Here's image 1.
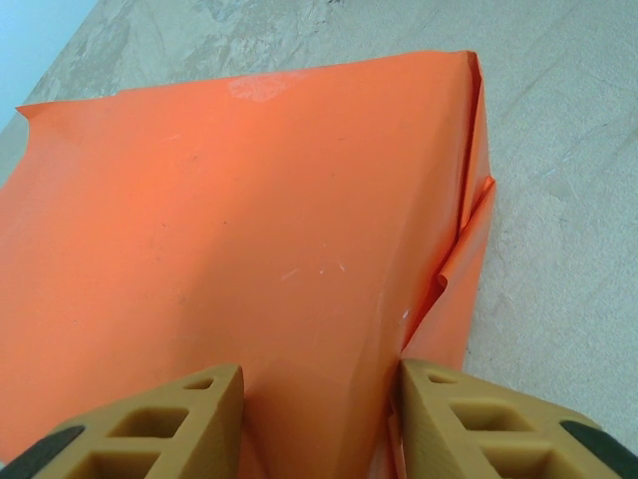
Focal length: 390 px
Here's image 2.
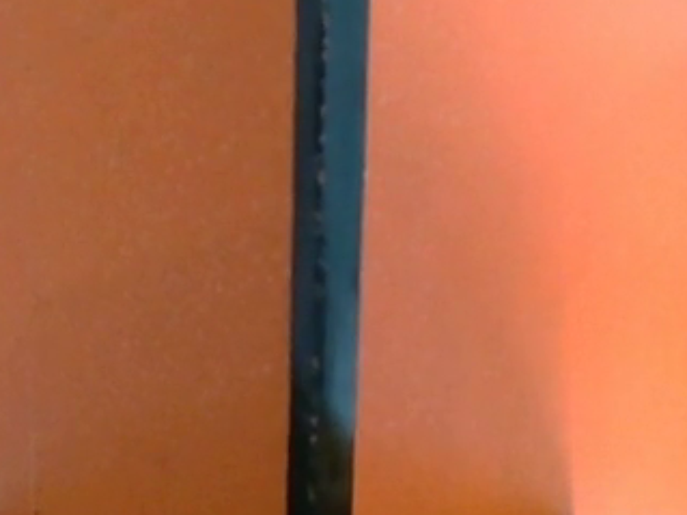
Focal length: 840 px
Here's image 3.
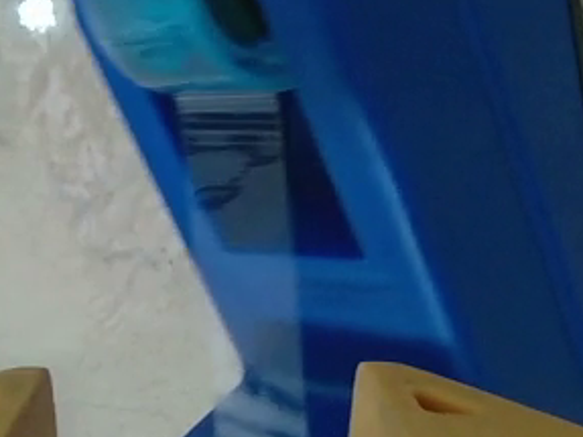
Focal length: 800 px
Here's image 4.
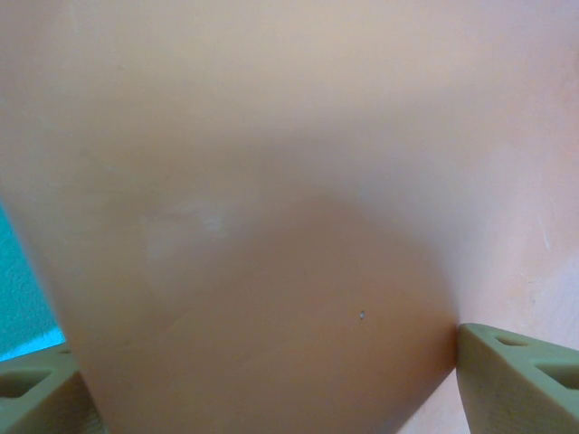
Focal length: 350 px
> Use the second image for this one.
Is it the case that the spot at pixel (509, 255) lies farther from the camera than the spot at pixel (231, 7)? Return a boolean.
true
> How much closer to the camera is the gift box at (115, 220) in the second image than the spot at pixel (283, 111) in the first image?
5.5 cm
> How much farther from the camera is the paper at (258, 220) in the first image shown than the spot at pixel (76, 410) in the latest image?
3.7 cm
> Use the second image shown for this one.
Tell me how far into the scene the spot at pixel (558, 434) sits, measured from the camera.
9.2 cm
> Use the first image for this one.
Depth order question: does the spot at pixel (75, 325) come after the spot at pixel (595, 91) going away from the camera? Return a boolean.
false
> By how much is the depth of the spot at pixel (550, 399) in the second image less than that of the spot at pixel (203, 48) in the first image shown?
20.3 cm
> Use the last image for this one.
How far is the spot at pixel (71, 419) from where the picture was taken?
7.1 cm
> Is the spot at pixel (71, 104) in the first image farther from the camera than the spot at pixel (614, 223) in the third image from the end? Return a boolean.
true
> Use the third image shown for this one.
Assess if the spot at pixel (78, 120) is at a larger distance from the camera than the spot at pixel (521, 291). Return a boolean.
true
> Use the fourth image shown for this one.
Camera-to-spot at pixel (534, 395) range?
6.4 cm
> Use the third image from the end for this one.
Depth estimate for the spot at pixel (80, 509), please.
7.1 cm
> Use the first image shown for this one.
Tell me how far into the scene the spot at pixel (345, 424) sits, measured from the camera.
7.8 cm
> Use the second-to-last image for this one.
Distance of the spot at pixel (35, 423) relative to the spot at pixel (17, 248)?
21.9 cm
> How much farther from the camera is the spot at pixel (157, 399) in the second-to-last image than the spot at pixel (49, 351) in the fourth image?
17.4 cm
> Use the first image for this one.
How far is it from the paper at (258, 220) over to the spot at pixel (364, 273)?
3.6 cm
